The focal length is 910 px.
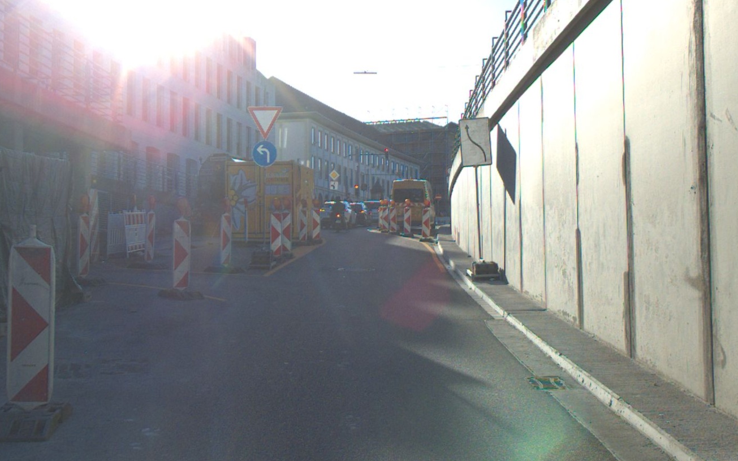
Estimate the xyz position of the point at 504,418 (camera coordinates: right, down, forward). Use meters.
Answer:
(0.97, 1.29, 6.63)

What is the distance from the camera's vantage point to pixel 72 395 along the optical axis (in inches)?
269

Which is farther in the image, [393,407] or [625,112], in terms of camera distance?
[625,112]

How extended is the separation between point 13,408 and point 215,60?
65.3 metres

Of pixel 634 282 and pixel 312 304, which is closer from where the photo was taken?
pixel 634 282

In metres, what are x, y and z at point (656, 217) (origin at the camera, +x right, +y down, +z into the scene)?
(2.47, -0.10, 7.90)

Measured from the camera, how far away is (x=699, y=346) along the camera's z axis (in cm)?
701

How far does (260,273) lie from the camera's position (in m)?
19.0

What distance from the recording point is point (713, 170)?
6.61 meters

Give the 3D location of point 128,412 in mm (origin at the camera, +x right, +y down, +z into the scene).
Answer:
(-1729, 1243, 6571)

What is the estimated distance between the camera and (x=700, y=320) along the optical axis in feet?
22.8

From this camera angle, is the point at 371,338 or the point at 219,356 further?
the point at 371,338

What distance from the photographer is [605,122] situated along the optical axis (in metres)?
9.45

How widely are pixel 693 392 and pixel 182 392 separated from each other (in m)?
3.96

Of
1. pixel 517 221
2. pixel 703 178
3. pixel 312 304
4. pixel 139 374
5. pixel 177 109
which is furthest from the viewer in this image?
pixel 177 109

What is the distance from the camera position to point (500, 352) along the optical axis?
31.1ft

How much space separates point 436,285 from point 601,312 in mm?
7440

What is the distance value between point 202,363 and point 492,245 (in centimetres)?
1090

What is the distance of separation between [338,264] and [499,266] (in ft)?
19.5

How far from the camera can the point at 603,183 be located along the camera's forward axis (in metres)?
9.60

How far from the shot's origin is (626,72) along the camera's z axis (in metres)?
8.58

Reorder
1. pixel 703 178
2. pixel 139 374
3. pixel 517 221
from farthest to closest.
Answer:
pixel 517 221
pixel 139 374
pixel 703 178

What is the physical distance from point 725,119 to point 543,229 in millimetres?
6584
